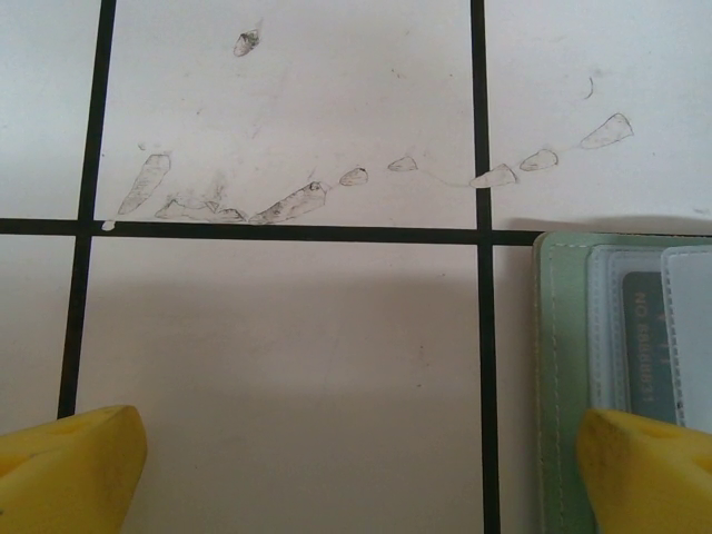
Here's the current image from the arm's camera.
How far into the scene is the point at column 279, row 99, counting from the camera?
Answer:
About 0.114 m.
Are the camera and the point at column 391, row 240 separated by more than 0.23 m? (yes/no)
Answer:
no
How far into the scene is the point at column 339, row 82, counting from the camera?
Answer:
The depth is 0.116 m.
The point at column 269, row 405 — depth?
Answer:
I'd estimate 0.104 m.
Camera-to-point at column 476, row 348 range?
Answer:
Roughly 0.107 m.
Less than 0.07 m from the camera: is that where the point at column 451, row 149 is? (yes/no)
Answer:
no
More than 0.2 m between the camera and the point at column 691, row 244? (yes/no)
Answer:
no
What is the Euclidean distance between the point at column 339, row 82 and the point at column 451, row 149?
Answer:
The distance is about 0.034 m.
